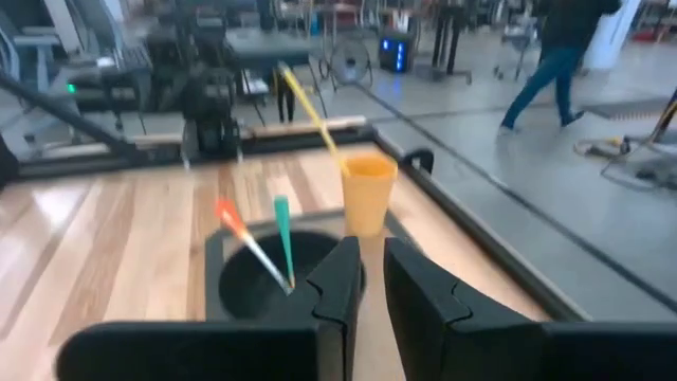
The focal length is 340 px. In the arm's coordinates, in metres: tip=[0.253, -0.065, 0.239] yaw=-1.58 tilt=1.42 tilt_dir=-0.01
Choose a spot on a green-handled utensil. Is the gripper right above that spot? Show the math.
Green-handled utensil: at (282, 229)
Where the gripper would land: below the picture
Gap right in the picture ~ -0.070 m
Gap up in the picture ~ 0.238 m
Picture right, in the arm's axes = (cos(yaw), sin(yaw)) = (cos(-1.58), sin(-1.58)) = (-0.009, -1.000)
Picture up, in the arm's axes = (-sin(yaw), cos(yaw)) = (1.000, -0.009)
Move = gap right * picture right + gap up * picture up = -0.070 * (-0.009, -1.000) + 0.238 * (1.000, -0.009) = (0.239, 0.068) m
Target = tip + move = (0.253, -0.065) + (0.239, 0.068) = (0.492, 0.003) m
Distance to move = sqrt(0.239**2 + 0.068**2) = 0.248 m
Lined up (within 0.02 m)? 0.248 >= 0.02, so no
